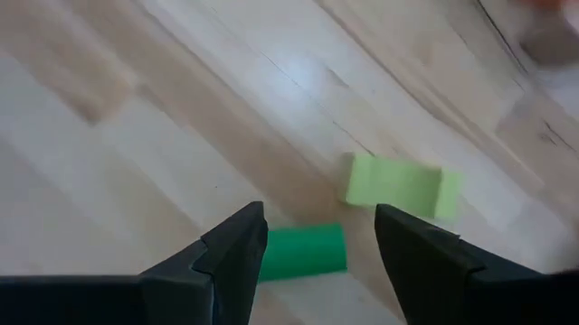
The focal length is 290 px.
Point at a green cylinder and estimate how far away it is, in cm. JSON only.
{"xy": [301, 251], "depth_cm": 16.1}
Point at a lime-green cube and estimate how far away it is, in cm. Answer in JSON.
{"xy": [402, 188], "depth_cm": 16.2}
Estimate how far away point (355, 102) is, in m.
0.187
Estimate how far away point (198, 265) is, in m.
0.062
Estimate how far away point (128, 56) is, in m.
0.184
